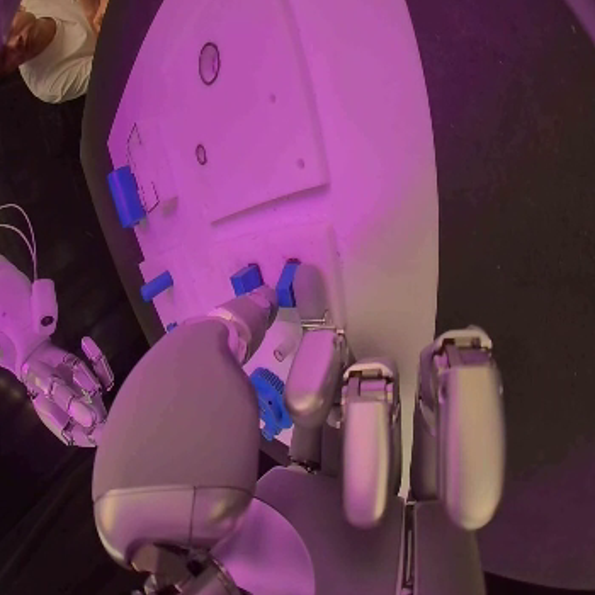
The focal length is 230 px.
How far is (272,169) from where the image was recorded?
11.7 centimetres

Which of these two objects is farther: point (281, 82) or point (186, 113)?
point (186, 113)

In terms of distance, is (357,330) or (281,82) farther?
(357,330)

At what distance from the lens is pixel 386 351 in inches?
5.07

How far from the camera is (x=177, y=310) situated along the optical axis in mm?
275

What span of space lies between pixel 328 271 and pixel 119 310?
1193mm

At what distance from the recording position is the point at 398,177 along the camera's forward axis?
3.64 inches

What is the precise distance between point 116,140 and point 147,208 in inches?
5.80

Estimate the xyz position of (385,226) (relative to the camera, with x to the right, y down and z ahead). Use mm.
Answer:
(41, -27, 104)

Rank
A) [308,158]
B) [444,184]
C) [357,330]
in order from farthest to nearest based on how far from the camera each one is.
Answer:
[357,330]
[308,158]
[444,184]

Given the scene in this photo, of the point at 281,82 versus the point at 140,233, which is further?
the point at 140,233

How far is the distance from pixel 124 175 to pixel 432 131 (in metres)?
0.293

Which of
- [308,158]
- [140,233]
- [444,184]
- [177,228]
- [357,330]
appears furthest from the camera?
[140,233]

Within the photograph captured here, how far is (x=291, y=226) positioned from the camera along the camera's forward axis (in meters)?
0.128

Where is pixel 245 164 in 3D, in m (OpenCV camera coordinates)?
(-0.029, -0.062, 0.125)

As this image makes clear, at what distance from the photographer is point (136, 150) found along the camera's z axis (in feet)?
0.569

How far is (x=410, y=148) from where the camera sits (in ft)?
0.279

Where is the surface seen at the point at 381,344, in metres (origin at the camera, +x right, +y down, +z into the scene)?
(0.049, 0.021, 0.129)

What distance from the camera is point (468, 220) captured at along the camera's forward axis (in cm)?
8.2

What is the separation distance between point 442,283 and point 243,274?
113 mm

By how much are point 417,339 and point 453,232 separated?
0.049 meters

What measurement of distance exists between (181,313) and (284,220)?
0.664 feet

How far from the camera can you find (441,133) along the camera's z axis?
0.076m
